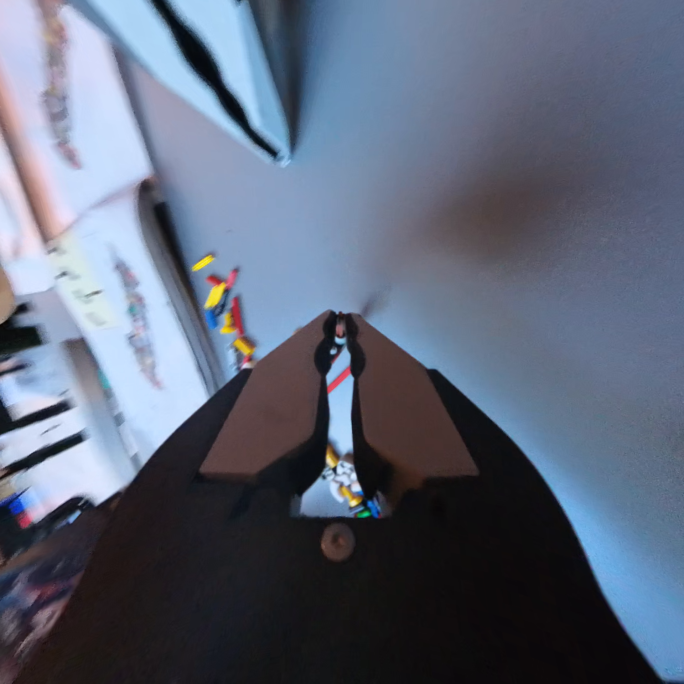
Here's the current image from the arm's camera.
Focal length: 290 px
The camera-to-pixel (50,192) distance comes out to 0.318 m.
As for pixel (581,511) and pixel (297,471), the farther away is pixel (581,511).
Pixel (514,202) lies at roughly 0.128 m from the camera.
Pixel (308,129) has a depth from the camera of 0.163 m.
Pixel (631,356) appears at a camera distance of 0.125 m.
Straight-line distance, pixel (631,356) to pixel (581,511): 0.089 m.
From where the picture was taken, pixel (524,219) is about 0.128 m away.
